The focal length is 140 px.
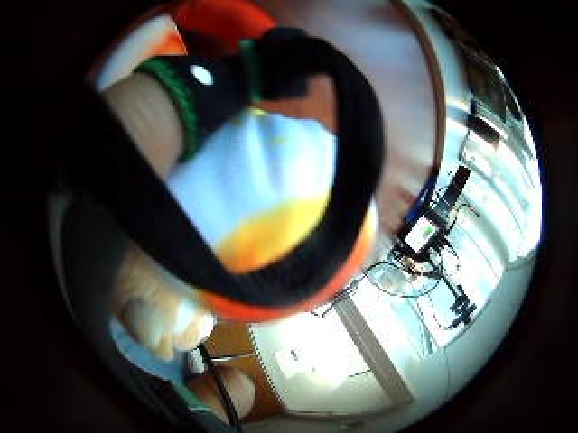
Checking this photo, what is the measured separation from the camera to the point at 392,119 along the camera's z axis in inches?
3.65

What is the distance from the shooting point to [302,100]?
63 mm

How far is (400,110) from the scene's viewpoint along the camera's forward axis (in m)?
0.089

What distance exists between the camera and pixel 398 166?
139 mm

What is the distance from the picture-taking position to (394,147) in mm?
115

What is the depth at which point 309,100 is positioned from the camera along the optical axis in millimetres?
64

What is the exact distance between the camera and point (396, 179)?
0.512 feet

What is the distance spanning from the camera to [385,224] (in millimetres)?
244

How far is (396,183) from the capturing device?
6.35 inches

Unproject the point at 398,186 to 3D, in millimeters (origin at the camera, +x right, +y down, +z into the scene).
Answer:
(157, -33, 170)
